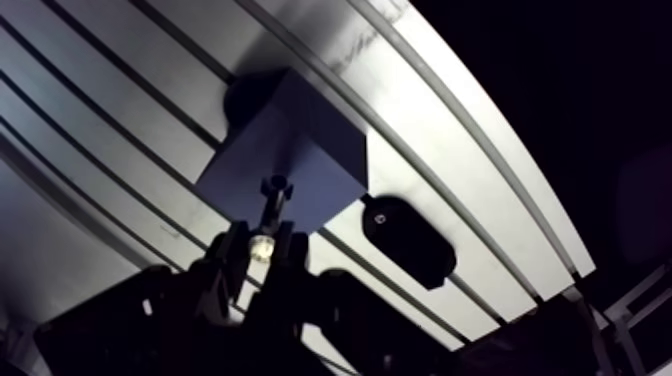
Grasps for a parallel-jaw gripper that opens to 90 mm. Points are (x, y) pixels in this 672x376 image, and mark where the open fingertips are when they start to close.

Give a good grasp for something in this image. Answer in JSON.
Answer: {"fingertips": [[389, 272], [456, 229]]}

